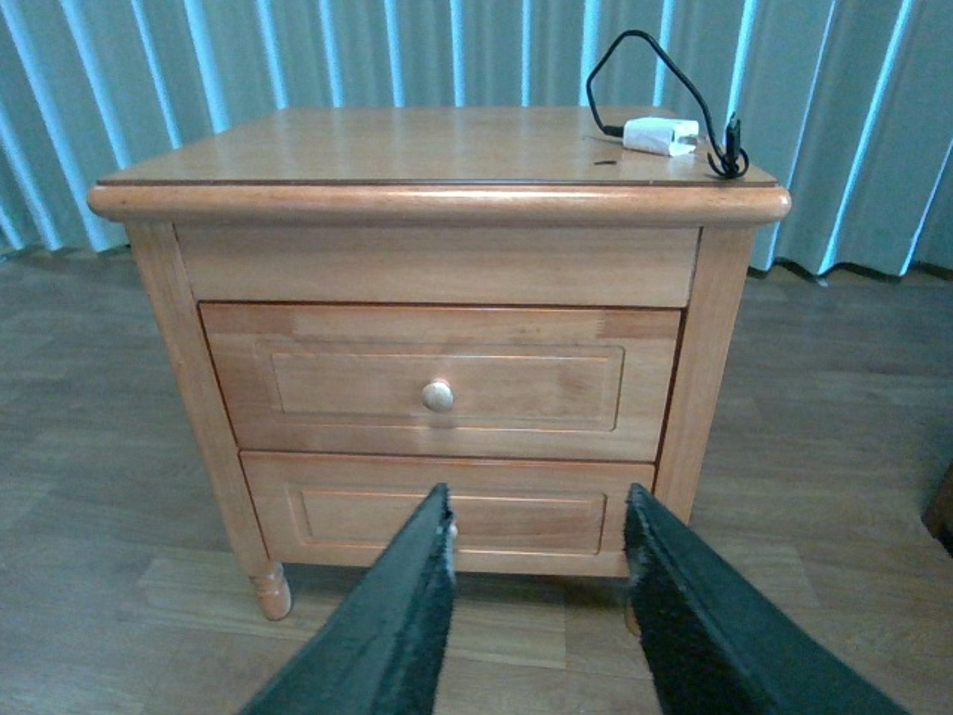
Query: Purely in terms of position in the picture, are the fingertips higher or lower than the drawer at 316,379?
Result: Lower
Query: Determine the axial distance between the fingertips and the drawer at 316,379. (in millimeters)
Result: 339 mm
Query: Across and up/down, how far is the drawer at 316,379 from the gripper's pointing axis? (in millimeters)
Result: Left: 142 mm; down: 184 mm
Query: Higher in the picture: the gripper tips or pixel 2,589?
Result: The gripper tips
